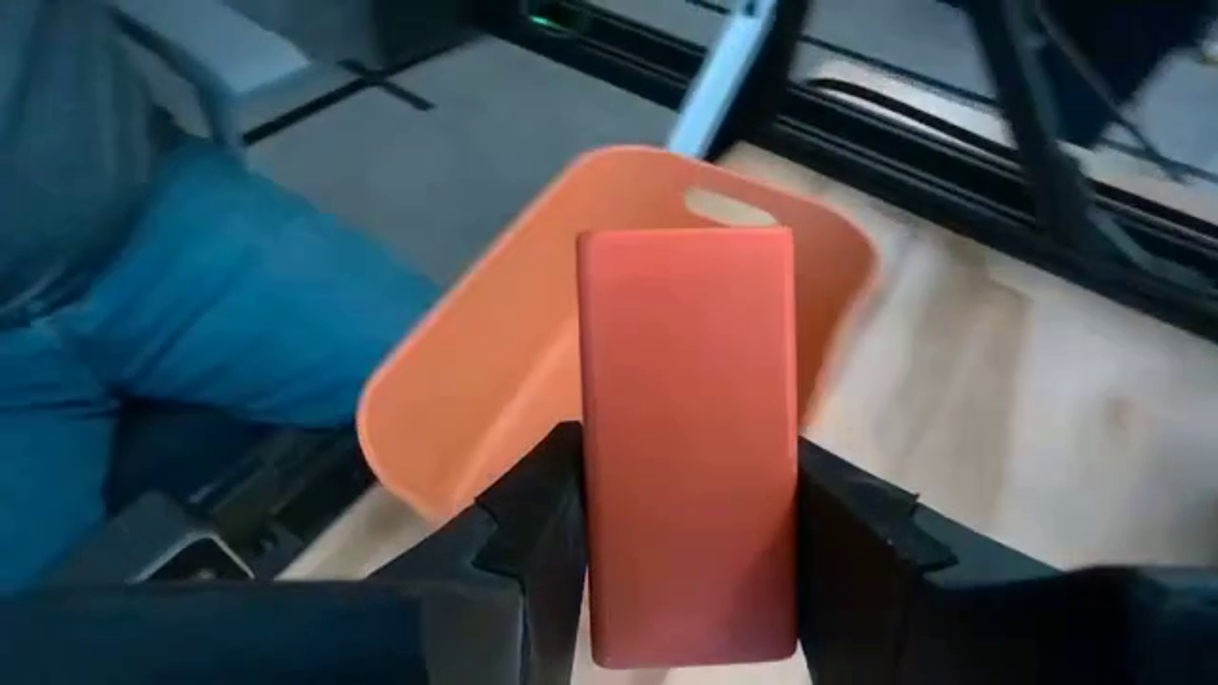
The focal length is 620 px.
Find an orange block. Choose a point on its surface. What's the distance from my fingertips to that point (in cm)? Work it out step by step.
Where the fingertips would meet: pixel (678, 451), depth ≈ 10.9 cm
Orange block: pixel (687, 292), depth ≈ 8.2 cm
Forward = object depth − fingertip depth = 8.2 − 10.9 = -2.7 cm
Right of the fingertips ≈ -0.1 cm
Down from the fingertips ≈ -2.6 cm
Straight-line distance = √(forward² + right² + down²) = √((-2.7)² + (-0.1)² + (-2.6)²) = 3.7 cm
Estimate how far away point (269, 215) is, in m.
0.55
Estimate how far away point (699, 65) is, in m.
0.46
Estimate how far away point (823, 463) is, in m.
0.09
